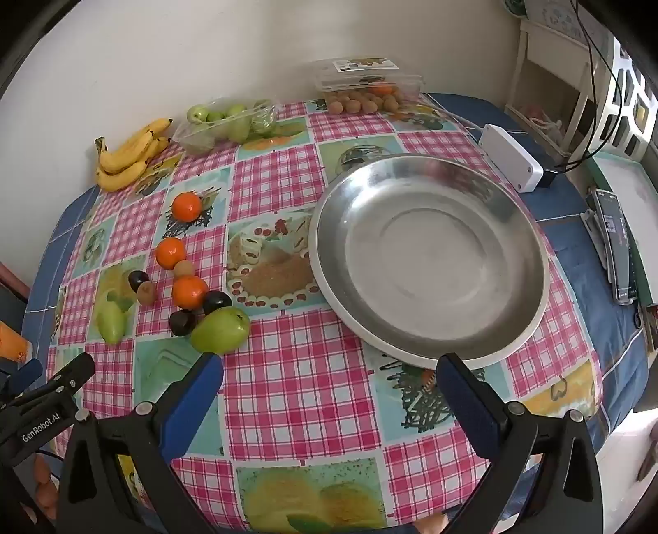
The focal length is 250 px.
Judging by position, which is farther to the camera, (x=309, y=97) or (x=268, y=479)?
(x=309, y=97)

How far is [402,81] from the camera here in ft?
0.960

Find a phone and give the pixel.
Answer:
(617, 242)

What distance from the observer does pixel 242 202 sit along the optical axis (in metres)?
0.288

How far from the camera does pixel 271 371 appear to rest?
0.636 ft

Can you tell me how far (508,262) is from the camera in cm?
21.0

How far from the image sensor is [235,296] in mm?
230

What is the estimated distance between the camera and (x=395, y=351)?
16.0 centimetres

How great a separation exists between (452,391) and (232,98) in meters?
0.560

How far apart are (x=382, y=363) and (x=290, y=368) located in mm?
74

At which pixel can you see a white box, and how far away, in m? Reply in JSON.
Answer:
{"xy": [511, 158], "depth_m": 0.247}

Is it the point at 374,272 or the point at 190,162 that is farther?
the point at 190,162

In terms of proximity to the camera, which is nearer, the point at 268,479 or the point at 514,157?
the point at 268,479

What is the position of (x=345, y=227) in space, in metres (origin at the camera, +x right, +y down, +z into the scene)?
(0.018, -0.054, 0.249)

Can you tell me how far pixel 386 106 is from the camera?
352 mm

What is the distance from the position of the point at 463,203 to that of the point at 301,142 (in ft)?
0.785

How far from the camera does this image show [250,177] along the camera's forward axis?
1.007ft

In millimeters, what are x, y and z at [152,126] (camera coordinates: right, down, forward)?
(-364, -322, 352)

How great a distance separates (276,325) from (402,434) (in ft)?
0.449

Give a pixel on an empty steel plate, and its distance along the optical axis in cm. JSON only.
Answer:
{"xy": [428, 258], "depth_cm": 22.6}
